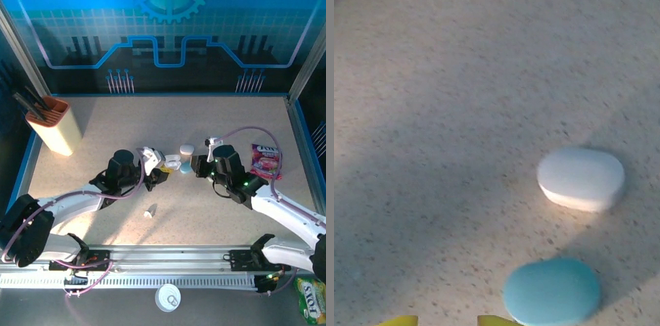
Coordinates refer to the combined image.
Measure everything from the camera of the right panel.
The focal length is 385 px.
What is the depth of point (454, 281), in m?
0.29
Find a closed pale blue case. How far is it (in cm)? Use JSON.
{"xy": [552, 293], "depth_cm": 23.5}
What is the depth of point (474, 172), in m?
0.34
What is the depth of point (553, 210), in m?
0.29
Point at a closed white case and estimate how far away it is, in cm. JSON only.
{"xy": [581, 178], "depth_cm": 26.3}
